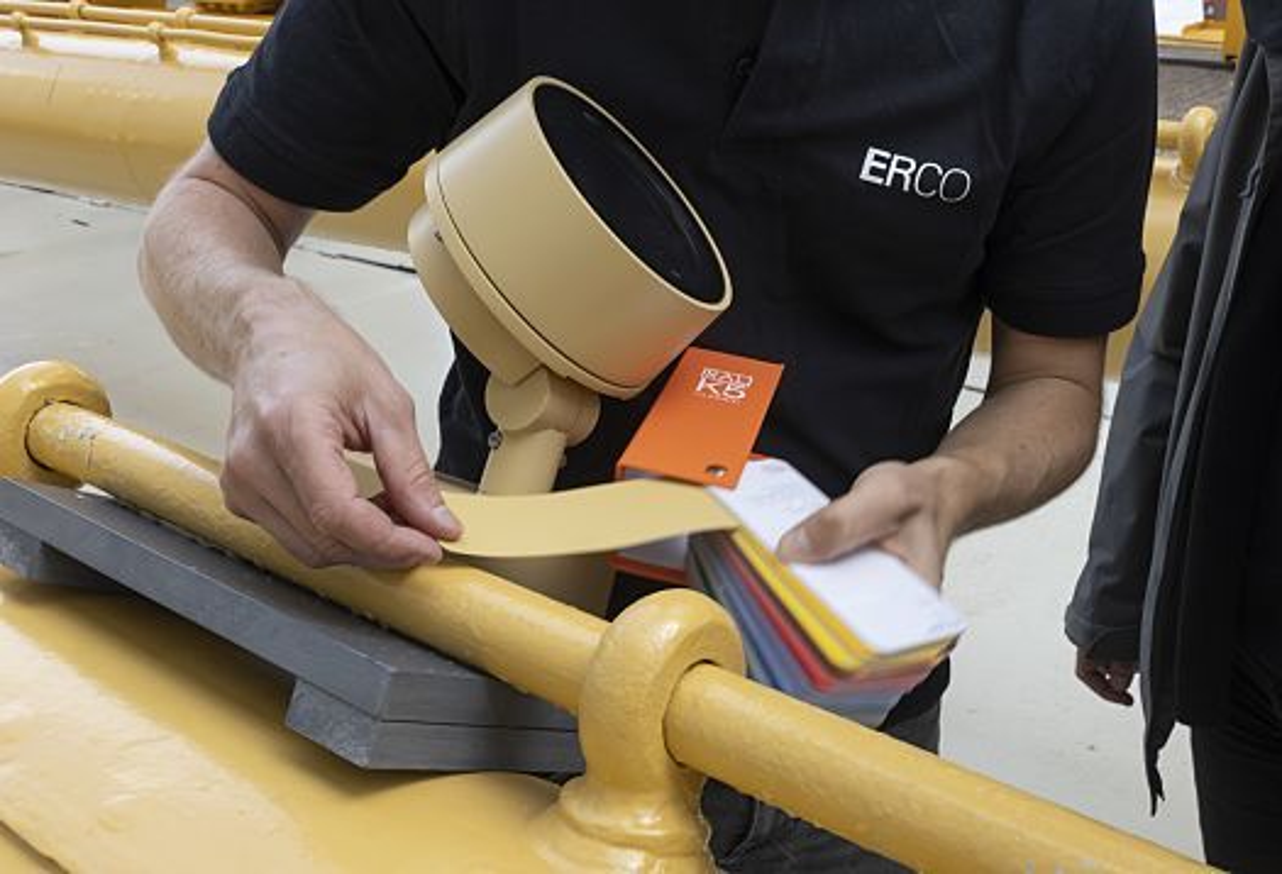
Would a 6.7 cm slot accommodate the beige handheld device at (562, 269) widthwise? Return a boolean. False
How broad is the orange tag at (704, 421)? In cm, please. Approx. 5.6 cm
